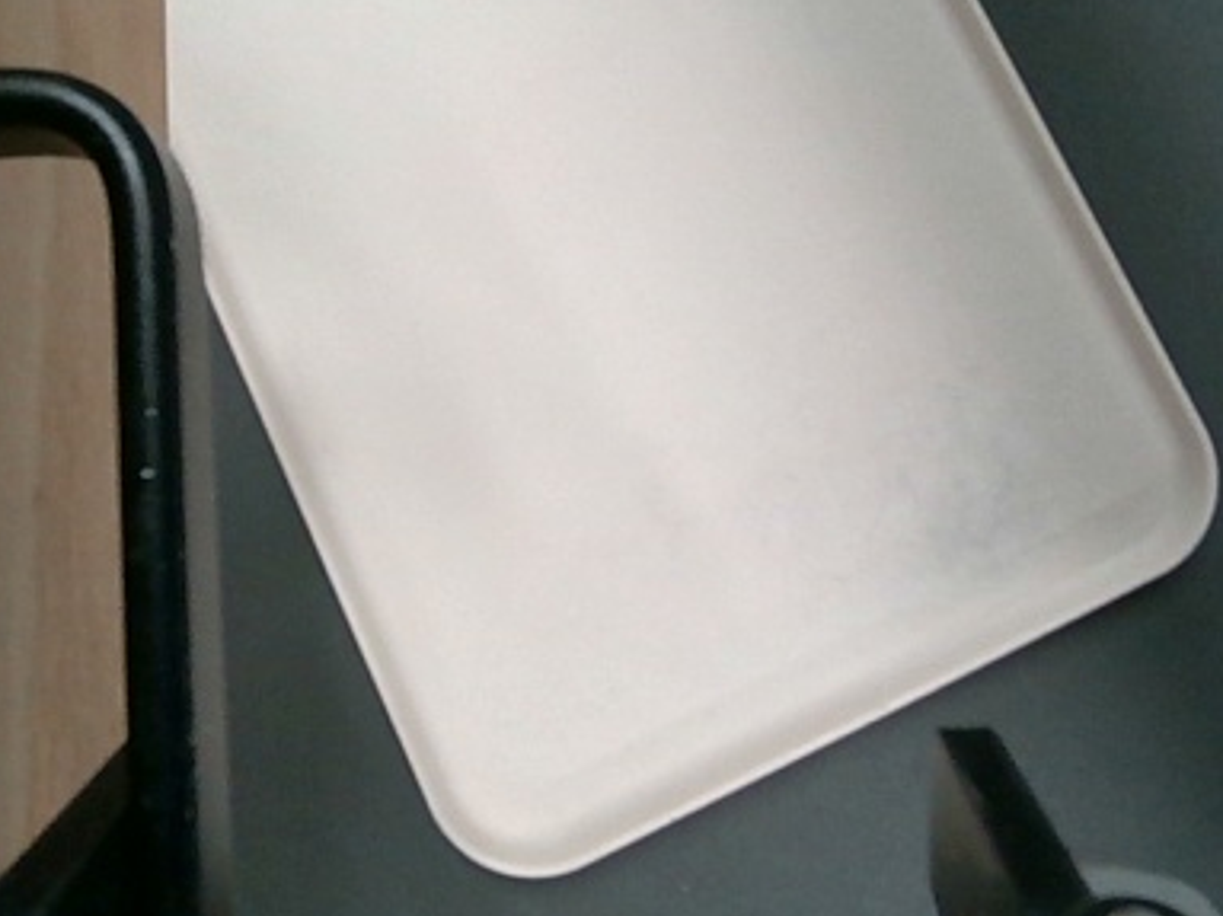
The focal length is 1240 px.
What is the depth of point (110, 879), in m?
0.116
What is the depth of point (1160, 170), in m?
0.418
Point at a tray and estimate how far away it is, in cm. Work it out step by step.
Position in the image: (716, 387)
Endpoints: (250, 381), (981, 15)
Size in the image = √((981 - 250)² + (381 - 15)²) = 818 px
Physical size ≈ 27.4 cm
Distance from the camera = focal length · physical size / size in the image = 1240 · 27.4 / 818 = 41.5 cm
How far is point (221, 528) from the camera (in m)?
0.394
